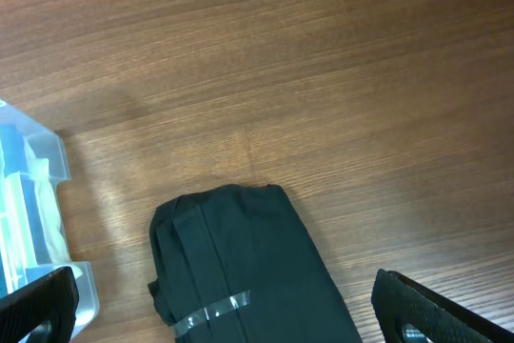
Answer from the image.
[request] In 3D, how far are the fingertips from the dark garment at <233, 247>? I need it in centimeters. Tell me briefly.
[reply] The dark garment at <233, 247> sits 22.5 centimeters from the gripper's fingertips.
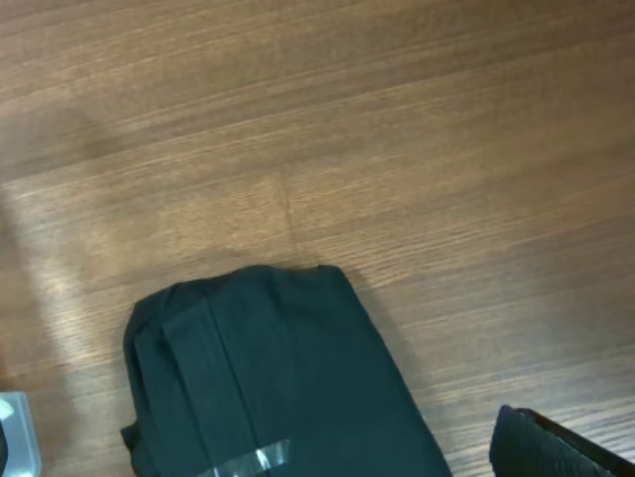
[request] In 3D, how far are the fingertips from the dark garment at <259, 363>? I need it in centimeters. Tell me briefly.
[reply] The dark garment at <259, 363> sits 22.4 centimeters from the gripper's fingertips.
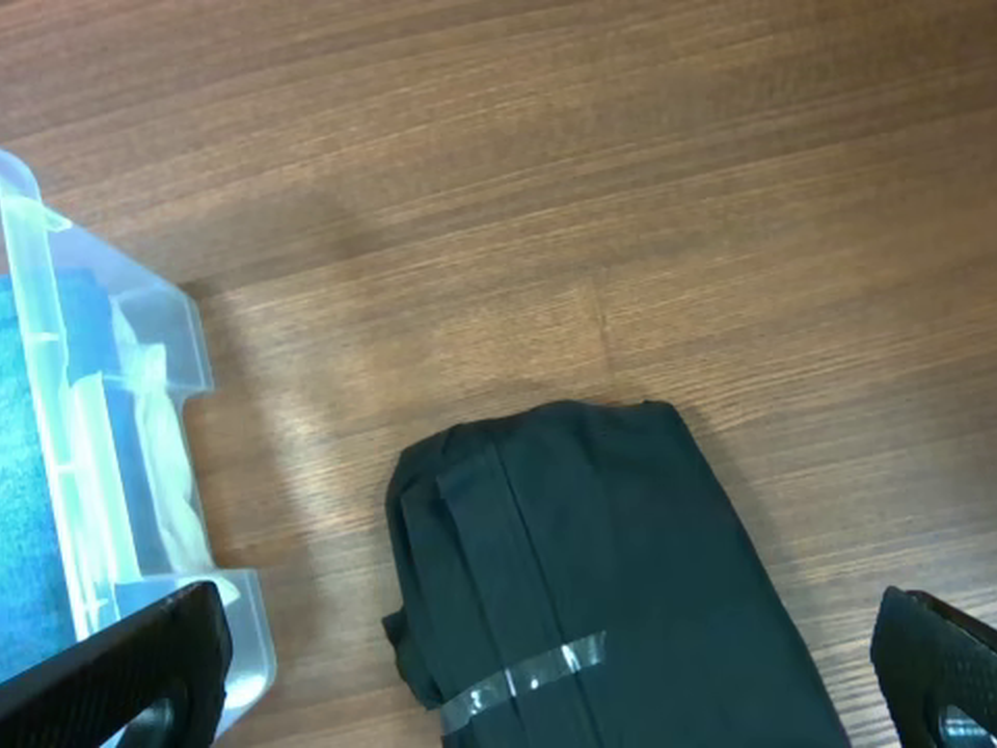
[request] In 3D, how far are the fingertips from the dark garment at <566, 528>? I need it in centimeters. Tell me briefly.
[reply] The dark garment at <566, 528> sits 22.4 centimeters from the gripper's fingertips.
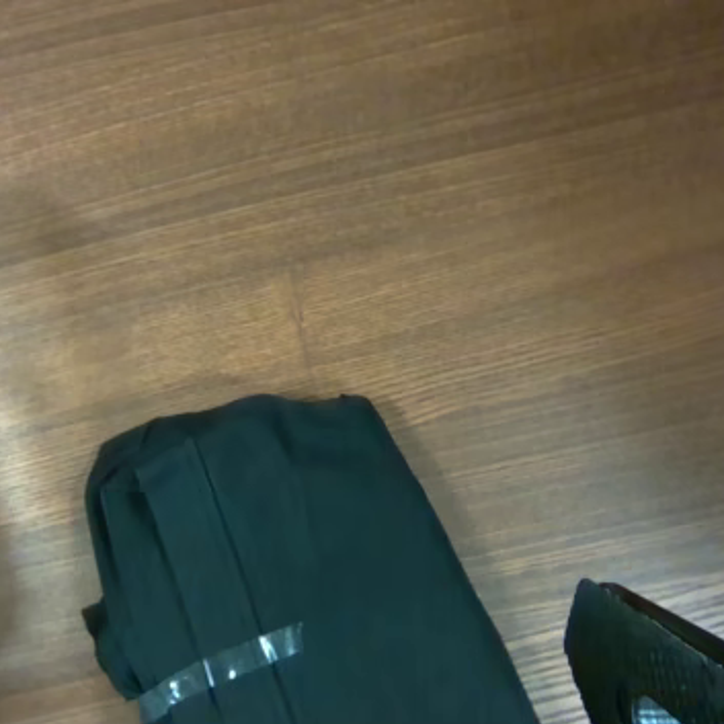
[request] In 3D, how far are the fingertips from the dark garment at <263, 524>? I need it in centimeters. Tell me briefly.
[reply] The dark garment at <263, 524> sits 22.2 centimeters from the gripper's fingertips.
